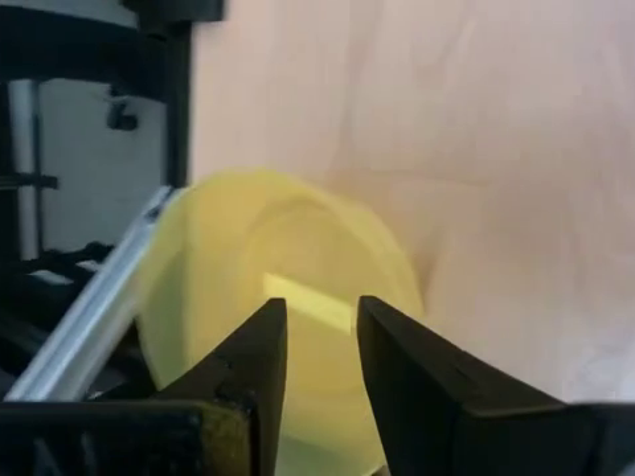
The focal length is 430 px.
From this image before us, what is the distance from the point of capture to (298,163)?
181 millimetres

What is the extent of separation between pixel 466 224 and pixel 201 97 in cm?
13.4

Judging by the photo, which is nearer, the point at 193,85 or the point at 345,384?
the point at 345,384

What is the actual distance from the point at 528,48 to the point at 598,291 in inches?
3.01

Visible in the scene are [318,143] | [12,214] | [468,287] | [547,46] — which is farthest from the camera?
[12,214]

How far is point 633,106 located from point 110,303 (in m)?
0.203

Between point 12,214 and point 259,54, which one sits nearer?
point 259,54

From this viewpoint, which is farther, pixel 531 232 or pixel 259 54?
pixel 259 54

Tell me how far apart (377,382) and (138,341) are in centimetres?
15.6

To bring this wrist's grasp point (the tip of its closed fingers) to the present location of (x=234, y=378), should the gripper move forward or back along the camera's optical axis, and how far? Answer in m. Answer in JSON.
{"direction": "back", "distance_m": 0.046}

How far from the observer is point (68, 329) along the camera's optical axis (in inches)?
7.10

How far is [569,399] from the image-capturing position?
0.144m

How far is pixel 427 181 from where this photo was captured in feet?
0.511

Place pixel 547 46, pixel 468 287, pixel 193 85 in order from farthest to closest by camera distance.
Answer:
pixel 193 85 → pixel 468 287 → pixel 547 46

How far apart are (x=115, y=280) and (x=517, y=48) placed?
7.19 inches

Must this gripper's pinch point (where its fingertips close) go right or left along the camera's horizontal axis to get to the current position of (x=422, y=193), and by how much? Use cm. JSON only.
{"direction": "right", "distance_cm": 3.7}

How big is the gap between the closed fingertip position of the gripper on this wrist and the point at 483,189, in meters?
0.075

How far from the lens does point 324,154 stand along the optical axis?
0.174 m

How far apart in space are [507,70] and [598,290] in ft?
0.238

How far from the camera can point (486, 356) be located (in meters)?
0.155

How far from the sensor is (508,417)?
50 mm

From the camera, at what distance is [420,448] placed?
72mm

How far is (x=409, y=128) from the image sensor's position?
0.513 feet

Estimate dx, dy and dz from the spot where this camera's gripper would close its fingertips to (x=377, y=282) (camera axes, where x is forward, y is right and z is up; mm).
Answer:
(52, 22, 3)

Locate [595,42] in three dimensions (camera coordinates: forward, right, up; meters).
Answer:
(0.127, 0.078, 0.055)

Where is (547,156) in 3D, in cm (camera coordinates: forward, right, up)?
(13.7, 7.0, 2.5)

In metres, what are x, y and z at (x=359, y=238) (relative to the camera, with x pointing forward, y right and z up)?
(0.163, 0.015, 0.000)
